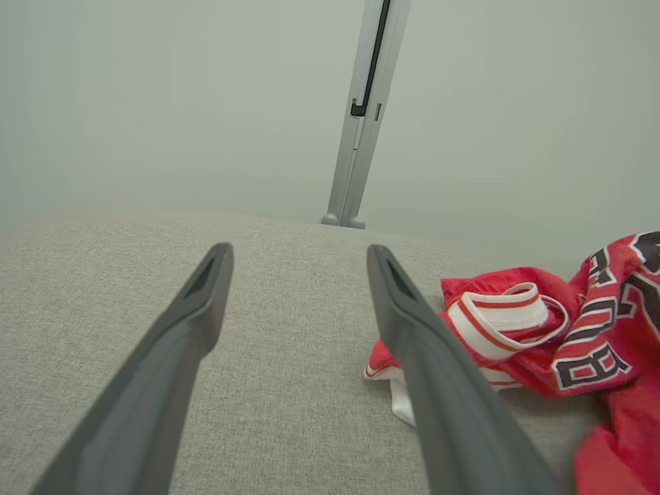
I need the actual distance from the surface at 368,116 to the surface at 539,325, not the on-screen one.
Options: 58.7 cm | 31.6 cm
58.7 cm
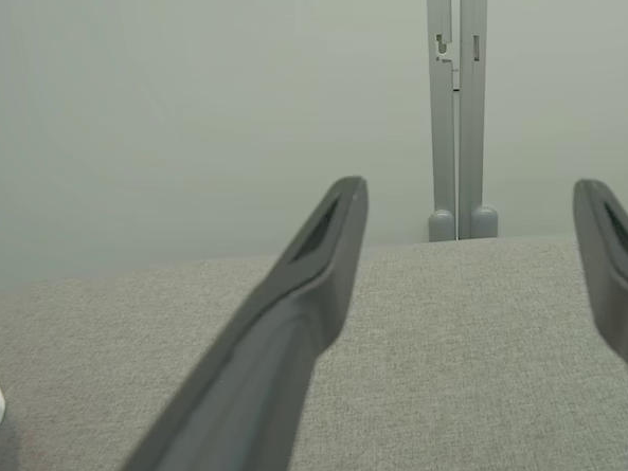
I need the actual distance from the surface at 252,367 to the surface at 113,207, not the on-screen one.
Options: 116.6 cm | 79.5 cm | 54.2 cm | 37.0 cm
79.5 cm
